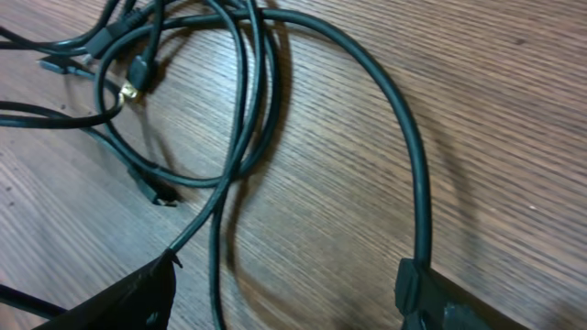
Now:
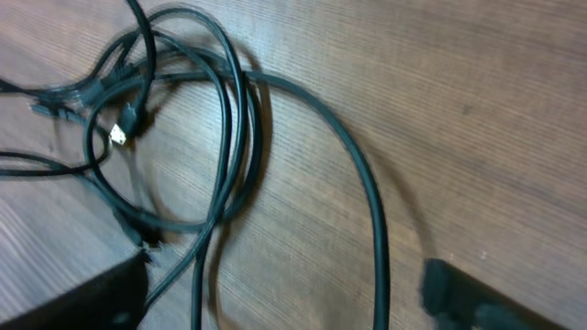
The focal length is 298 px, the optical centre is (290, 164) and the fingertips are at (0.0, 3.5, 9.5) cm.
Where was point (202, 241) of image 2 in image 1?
[218, 196]
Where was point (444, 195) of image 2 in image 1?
[486, 143]
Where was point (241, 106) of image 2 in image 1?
[258, 48]
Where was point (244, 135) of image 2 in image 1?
[261, 81]
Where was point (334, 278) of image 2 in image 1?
[360, 232]
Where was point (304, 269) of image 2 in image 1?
[327, 224]
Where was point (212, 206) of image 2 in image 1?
[228, 160]
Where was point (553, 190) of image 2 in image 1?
out of view
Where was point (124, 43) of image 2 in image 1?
out of view
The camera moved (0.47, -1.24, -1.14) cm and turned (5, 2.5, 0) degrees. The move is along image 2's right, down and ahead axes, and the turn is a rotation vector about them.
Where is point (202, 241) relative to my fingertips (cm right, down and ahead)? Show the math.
In image 1: (218, 196)
Lens distortion: small
With the camera's turn undone = (218, 196) rotated by (-5, -2.5, 0) degrees = (203, 223)
Shift in y = 223 - 241 = -18 px
Pixels from centre = 223 - 164 = 59 px
Depth = (focal length * move down - pixels from centre * move ahead) / shift = (298 * (-1.24) - 59 * (-1.14)) / (-18) = (-369.52 - (-67.26)) / (-18) = -302.26 / (-18) = 16.8 cm
Right of the camera = (x - centre x) * depth / focal length = (202 - 290) * 16.8 / 298 = -5.0 cm
Down from the camera = (y - centre y) * depth / focal length = (241 - 164) * 16.8 / 298 = 4.3 cm
Offset = (right, down, depth) - fingertips = (-5.0, 4.3, 16.8) - (0.0, 3.5, 9.5) = (-5.0, 0.8, 7.3) cm
If I closed now, would that point be between the fingertips? no
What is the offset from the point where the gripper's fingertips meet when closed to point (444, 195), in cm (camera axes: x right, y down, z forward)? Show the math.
In image 1: (486, 143)
Lens distortion: small
With the camera's turn undone = (486, 143) rotated by (-5, -2.5, 0) degrees = (467, 169)
Shift in y = 169 - 195 = -26 px
Pixels from centre = 169 - 164 = 5 px
Depth = (focal length * move down - pixels from centre * move ahead) / shift = (298 * (-1.24) - 5 * (-1.14)) / (-26) = (-369.52 - (-5.7)) / (-26) = -363.82 / (-26) = 14.0 cm
Right of the camera = (x - centre x) * depth / focal length = (444 - 290) * 14.0 / 298 = 7.2 cm
Down from the camera = (y - centre y) * depth / focal length = (195 - 164) * 14.0 / 298 = 1.5 cm
Offset = (right, down, depth) - fingertips = (7.2, 1.5, 14.0) - (0.0, 3.5, 9.5) = (7.2, -2.0, 4.5) cm
If I closed now, would that point be between the fingertips? no
